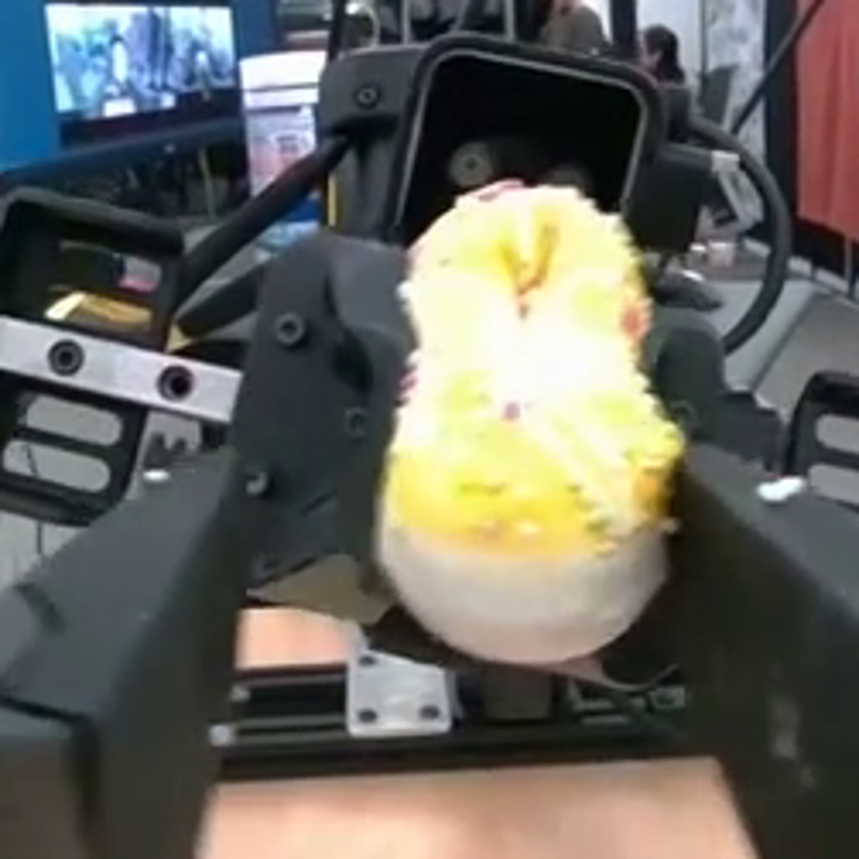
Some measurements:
Q1. 2 in of clearance, enough for the yellow-iced donut seen at (x=539, y=443)?
(a) No
(b) Yes
A1. (b)

Q2. Whats the length of the yellow-iced donut seen at (x=539, y=443)
(a) 1.0 in
(b) 1.9 in
A2. (b)

